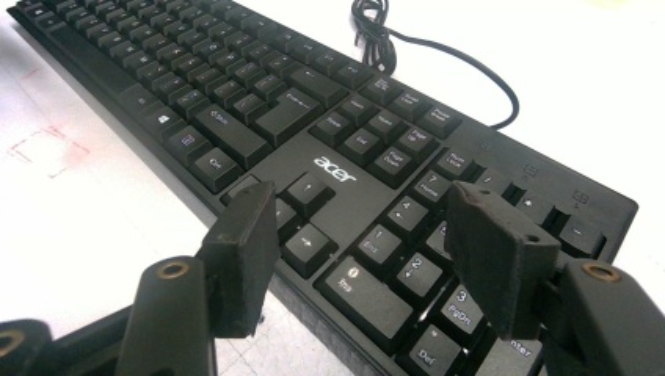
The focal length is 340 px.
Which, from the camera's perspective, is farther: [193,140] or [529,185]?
[193,140]

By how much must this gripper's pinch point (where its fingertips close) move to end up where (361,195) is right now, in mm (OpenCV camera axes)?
(5, -3, 42)

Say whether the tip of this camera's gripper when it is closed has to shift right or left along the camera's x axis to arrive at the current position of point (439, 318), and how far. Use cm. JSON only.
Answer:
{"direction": "right", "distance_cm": 2.9}

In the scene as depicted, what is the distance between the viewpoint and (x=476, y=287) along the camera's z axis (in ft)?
0.274

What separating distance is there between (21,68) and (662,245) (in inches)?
16.08

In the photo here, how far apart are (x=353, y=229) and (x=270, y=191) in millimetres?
61

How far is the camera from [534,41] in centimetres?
26.6

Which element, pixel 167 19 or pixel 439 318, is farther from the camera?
pixel 167 19

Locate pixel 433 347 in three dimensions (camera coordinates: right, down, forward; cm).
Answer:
(3.4, 5.3, 11.3)

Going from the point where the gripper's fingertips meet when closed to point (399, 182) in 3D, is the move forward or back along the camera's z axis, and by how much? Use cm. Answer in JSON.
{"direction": "forward", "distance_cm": 4.4}

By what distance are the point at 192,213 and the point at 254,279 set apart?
10.6 cm

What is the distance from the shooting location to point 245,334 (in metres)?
0.073

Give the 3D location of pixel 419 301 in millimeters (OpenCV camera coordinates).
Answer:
(32, 41, 123)

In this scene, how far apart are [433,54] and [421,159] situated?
0.425ft

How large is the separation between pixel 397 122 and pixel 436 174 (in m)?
0.036

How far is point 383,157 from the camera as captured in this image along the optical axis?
0.530ft

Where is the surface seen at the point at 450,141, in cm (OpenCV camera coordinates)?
(6.0, -2.3, 17.1)

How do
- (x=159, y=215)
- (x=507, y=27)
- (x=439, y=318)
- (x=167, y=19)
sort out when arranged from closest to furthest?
1. (x=439, y=318)
2. (x=159, y=215)
3. (x=167, y=19)
4. (x=507, y=27)

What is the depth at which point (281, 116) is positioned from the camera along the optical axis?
18.0 cm

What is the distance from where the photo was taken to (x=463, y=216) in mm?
89

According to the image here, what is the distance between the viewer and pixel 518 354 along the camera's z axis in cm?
11.1

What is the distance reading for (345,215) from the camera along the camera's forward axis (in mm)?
149

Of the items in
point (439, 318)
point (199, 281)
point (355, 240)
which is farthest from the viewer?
point (355, 240)

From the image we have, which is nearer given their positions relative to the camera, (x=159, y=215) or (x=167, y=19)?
(x=159, y=215)

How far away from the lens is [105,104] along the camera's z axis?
0.662 feet

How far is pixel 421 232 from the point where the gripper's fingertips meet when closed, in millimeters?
42
